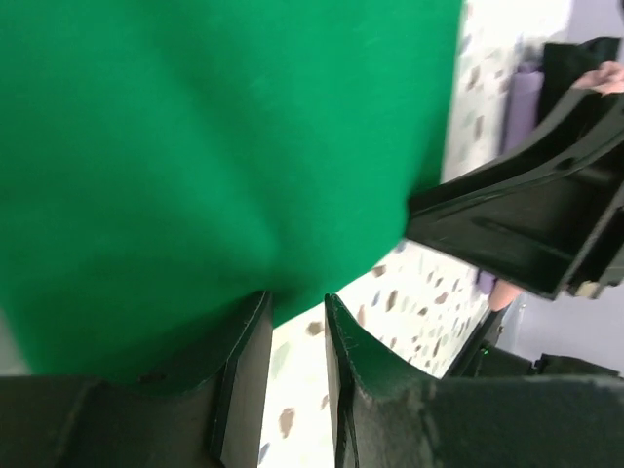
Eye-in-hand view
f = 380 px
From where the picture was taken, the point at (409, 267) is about 274 mm away.
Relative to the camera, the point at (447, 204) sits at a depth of 194 mm.
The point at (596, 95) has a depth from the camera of 200 mm.
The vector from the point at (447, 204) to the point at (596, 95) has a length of 102 mm.
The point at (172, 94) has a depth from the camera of 95 mm.
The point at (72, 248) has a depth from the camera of 88 mm.
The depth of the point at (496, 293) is 417 mm.
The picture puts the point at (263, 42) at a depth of 108 mm.
